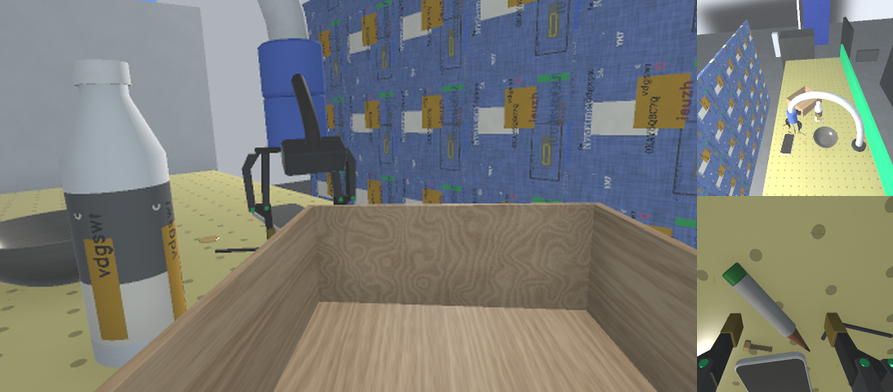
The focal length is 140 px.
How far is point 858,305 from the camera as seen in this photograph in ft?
0.401

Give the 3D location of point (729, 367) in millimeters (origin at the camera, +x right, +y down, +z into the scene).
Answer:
(-75, 84, 152)

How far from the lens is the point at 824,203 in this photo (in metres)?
0.085

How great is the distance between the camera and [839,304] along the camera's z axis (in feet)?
0.396

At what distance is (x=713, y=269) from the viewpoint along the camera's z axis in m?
0.099

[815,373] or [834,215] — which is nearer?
[834,215]

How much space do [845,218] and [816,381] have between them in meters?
0.175

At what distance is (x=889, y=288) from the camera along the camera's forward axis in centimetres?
11.7

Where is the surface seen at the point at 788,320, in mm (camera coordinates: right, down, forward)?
(-5, 22, 113)

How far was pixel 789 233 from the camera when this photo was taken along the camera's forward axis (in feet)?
0.301

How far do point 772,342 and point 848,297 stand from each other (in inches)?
3.25

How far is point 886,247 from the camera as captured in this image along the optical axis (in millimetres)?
101

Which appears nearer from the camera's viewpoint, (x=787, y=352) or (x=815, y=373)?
(x=787, y=352)

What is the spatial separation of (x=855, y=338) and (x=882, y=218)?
0.103 meters

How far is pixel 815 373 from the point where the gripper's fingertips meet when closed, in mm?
93

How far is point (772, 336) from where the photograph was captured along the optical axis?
13.4 centimetres

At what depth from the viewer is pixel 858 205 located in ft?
0.288

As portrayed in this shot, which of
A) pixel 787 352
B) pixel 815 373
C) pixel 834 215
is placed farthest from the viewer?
pixel 815 373

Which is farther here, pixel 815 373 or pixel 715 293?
pixel 815 373

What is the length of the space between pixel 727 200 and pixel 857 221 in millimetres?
81

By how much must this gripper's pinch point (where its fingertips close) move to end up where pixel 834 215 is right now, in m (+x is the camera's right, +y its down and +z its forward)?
(0.034, -0.071, -0.027)

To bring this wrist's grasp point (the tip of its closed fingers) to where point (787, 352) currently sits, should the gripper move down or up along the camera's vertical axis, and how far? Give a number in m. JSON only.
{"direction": "down", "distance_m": 0.039}

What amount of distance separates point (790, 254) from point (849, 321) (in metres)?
0.081

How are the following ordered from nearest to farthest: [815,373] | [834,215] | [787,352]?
[834,215]
[787,352]
[815,373]

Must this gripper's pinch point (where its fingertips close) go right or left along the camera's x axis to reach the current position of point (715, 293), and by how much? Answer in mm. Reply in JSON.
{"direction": "left", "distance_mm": 55}

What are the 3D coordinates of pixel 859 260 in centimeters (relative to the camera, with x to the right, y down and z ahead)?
(4.6, -2.4, 10.4)
